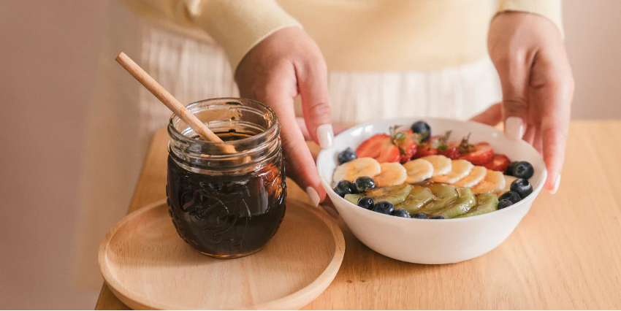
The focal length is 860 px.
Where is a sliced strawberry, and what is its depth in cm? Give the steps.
Position in the image: (380, 149)
Opposite edges: (358, 147), (400, 152)
Apparent size = √((400 − 358)² + (152 − 147)²) = 42 px
Physical size ≈ 3.3 cm
Depth = focal length × physical size / apparent size = 860 × 3.3 / 42 = 67.6 cm
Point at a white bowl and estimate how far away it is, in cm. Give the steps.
Position in the image: (433, 232)
Opposite edges: (332, 201), (534, 199)
Apparent size = √((534 − 332)² + (201 − 199)²) = 202 px
Physical size ≈ 13.1 cm
Depth = focal length × physical size / apparent size = 860 × 13.1 / 202 = 55.8 cm
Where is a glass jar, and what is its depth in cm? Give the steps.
Position in the image: (226, 180)
Opposite edges: (223, 258), (229, 98)
Apparent size = √((229 − 223)² + (258 − 98)²) = 160 px
Physical size ≈ 10.1 cm
Depth = focal length × physical size / apparent size = 860 × 10.1 / 160 = 54.3 cm
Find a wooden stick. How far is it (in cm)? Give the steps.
Position in the image: (172, 101)
Opposite edges: (117, 56), (234, 152)
Apparent size = √((234 − 117)² + (152 − 56)²) = 151 px
Physical size ≈ 9.4 cm
Depth = focal length × physical size / apparent size = 860 × 9.4 / 151 = 53.5 cm
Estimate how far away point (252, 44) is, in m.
0.680
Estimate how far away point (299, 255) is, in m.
0.570
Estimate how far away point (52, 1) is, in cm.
87.4
